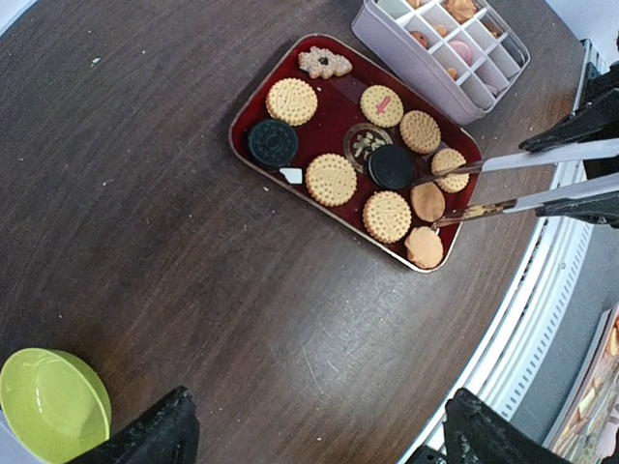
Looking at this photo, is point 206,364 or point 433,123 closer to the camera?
point 206,364

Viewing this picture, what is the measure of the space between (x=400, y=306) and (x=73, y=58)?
438 millimetres

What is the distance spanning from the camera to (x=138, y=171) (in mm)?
260

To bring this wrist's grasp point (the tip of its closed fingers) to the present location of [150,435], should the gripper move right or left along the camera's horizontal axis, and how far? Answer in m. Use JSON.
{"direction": "left", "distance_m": 0.043}

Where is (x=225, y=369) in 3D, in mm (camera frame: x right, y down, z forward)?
(-82, 114, 267)

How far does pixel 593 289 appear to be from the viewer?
39.8 cm

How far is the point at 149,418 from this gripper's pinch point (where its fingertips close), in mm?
52

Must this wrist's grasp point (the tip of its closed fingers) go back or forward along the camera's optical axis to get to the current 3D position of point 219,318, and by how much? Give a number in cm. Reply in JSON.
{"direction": "forward", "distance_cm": 17.6}

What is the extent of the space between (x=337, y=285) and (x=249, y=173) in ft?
0.425

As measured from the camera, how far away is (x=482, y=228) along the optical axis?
0.343 m

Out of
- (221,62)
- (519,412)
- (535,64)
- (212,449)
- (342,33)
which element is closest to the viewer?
(212,449)

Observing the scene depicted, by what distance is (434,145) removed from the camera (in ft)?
1.044

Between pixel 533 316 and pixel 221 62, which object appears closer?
pixel 221 62

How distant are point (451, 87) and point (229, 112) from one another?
0.222 m

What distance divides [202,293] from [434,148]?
0.269 meters

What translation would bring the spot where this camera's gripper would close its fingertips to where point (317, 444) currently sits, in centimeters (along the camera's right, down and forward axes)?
(-0.1, 14.8, 18.8)

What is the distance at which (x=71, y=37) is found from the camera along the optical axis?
243 millimetres

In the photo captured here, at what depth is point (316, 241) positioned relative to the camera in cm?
29.5

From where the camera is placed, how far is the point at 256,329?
27.7 centimetres

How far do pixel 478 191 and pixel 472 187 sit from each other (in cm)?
3.0

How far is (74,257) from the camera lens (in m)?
0.240

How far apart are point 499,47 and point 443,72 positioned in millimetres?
133

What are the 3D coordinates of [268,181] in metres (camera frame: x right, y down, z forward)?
(-0.045, -0.055, 0.288)

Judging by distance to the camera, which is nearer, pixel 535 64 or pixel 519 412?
pixel 519 412

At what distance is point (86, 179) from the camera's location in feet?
0.808

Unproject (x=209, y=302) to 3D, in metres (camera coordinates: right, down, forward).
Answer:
(-0.094, 0.052, 0.268)

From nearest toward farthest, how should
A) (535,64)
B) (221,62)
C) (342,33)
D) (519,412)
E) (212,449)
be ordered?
1. (212,449)
2. (221,62)
3. (342,33)
4. (519,412)
5. (535,64)
